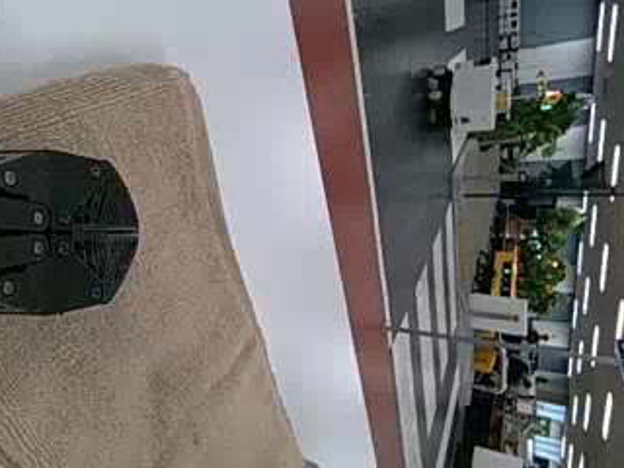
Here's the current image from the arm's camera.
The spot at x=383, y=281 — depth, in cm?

352.1 centimetres.

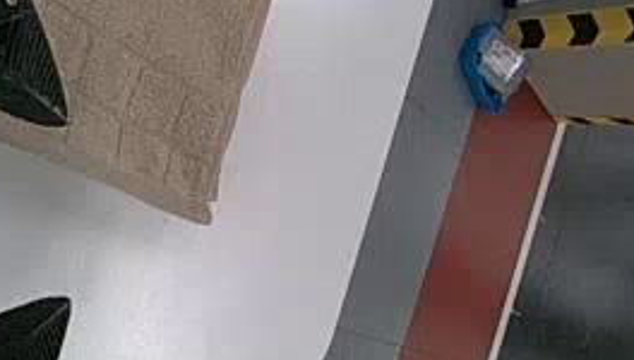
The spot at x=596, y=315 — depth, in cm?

403.3 centimetres.

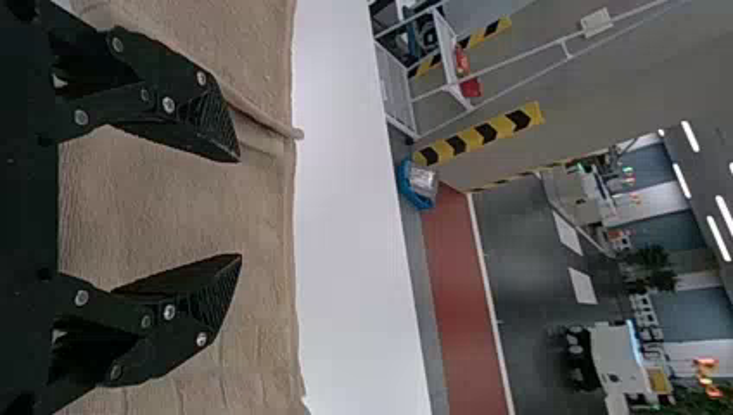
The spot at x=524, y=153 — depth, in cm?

242.2 centimetres.

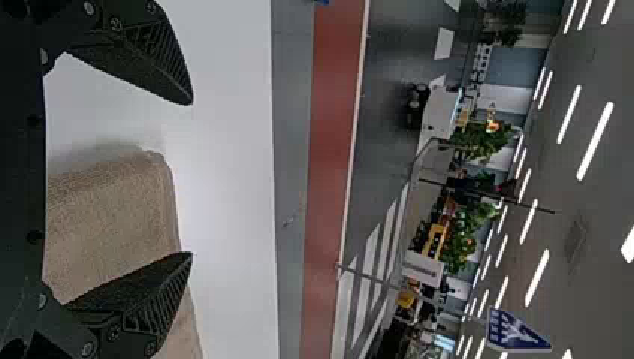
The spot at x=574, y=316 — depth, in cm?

418.7 centimetres.

